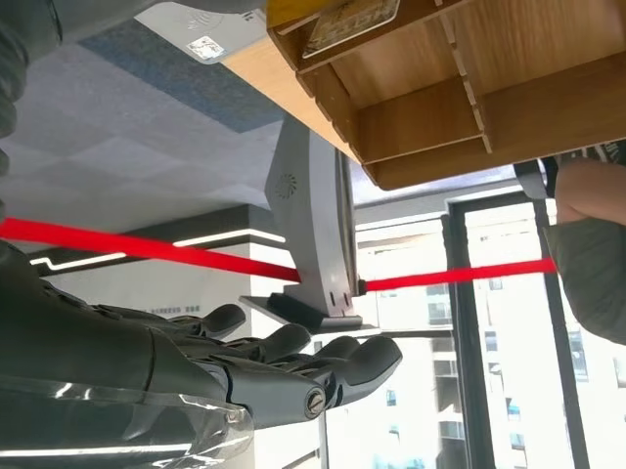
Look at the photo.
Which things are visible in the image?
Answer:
Robotic hand, wooden organiser, pale devices, red band, windows
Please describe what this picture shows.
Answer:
The picture, which appears to be upside down, shows a dark robotic hand near a pale electronic device and a wooden organiser in a room with large windows.
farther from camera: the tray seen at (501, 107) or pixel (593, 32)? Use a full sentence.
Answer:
Depth comparison of the tray seen at (501, 107) and pixel (593, 32): the farther is the tray seen at (501, 107).
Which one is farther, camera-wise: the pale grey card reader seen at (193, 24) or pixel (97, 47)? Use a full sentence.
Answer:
Of the pair the pale grey card reader seen at (193, 24) and pixel (97, 47), the one farther out is pixel (97, 47).
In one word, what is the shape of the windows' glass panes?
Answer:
Rectangular
